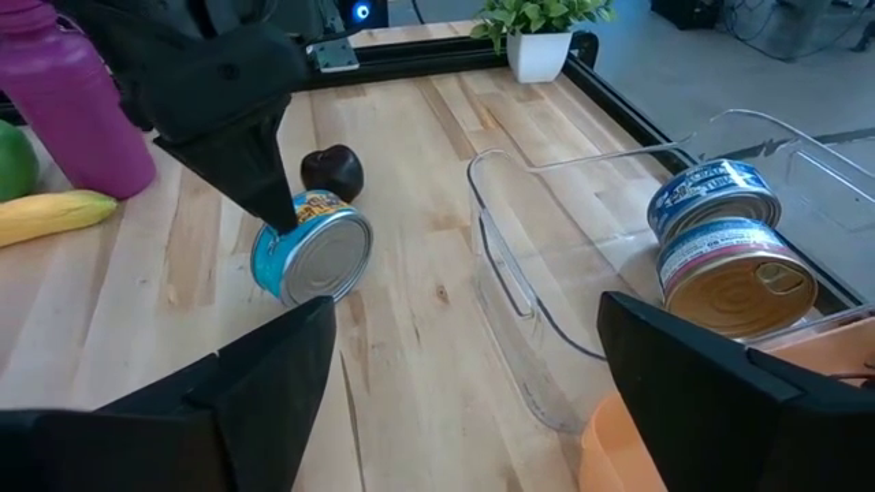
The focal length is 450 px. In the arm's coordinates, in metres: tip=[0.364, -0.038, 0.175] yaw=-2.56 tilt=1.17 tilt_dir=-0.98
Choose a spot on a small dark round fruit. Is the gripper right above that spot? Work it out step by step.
Small dark round fruit: at (332, 172)
Spot straight below the gripper: below the picture
Error right in the picture ≈ -0.104 m
Error up in the picture ≈ 0.255 m
Picture right, in the arm's axes = (cos(yaw), sin(yaw)) = (cos(-2.56), sin(-2.56)) = (-0.836, -0.549)
Picture up, in the arm's axes = (-sin(yaw), cos(yaw)) = (0.549, -0.836)
Move = error right × picture right + error up × picture up = -0.104 × (-0.836, -0.549) + 0.255 × (0.549, -0.836) = (0.227, -0.156) m
Goal = tip + move = (0.364, -0.038) + (0.227, -0.156) = (0.591, -0.194) m
Distance to move = √(0.227² + (-0.156)²) = 0.275 m
Lined up (within 0.02 m)? 0.275 ≥ 0.02, so no
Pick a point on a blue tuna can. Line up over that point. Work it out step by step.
Blue tuna can: at (308, 261)
Spot straight below the gripper: below the picture
Error right in the picture ≈ -0.097 m
Error up in the picture ≈ 0.136 m
Picture right, in the arm's axes = (cos(yaw), sin(yaw)) = (cos(-2.56), sin(-2.56)) = (-0.836, -0.549)
Picture up, in the arm's axes = (-sin(yaw), cos(yaw)) = (0.549, -0.836)
Move = error right × picture right + error up × picture up = -0.097 × (-0.836, -0.549) + 0.136 × (0.549, -0.836) = (0.156, -0.060) m
Goal = tip + move = (0.364, -0.038) + (0.156, -0.060) = (0.520, -0.098) m
Distance to move = √(0.156² + (-0.060)²) = 0.167 m
Lined up before moving (within 0.02 m)? 0.167 ≥ 0.02, so no
